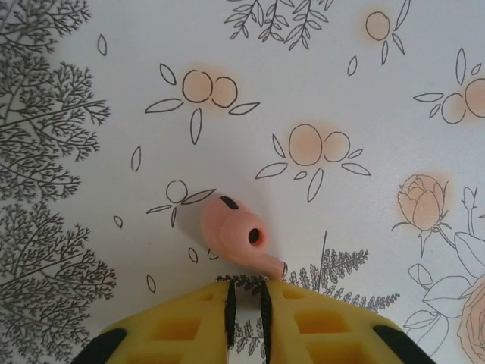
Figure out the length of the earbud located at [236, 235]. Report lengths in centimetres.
3.3 cm
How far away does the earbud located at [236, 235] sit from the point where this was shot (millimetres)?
79 mm
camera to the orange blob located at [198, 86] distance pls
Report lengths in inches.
3.4 in
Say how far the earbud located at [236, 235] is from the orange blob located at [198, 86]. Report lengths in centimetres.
4.4 cm
